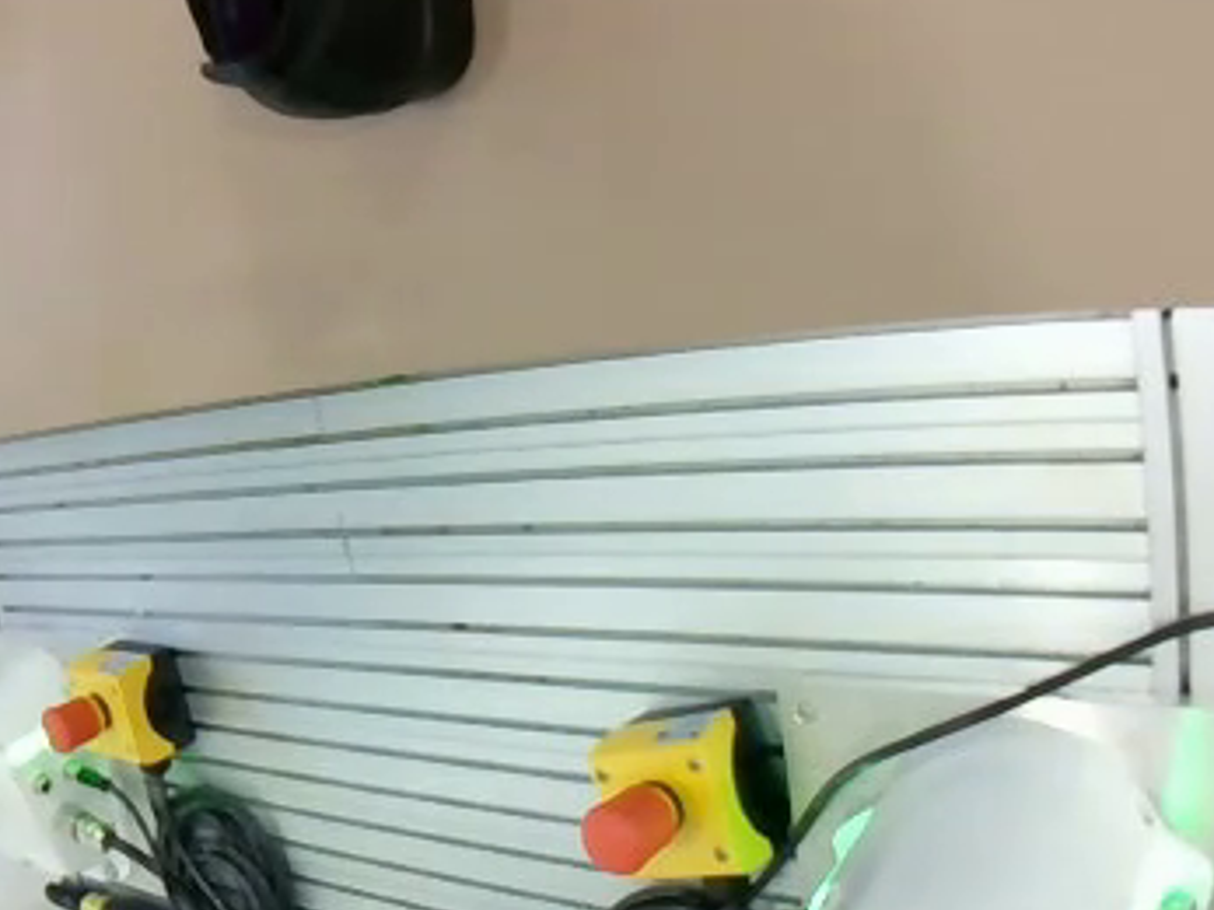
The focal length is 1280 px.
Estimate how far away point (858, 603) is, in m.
0.587
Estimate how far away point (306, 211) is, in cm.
52.4
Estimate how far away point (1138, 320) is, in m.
0.459
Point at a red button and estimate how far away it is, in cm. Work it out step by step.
Pixel: (634, 820)
Edges: (591, 860), (670, 792)
Size in the image = √((670 − 591)² + (860 − 792)²) = 104 px
Physical size ≈ 5.1 cm
Distance from the camera = focal length × physical size / size in the image = 1280 × 5.1 / 104 = 62.8 cm
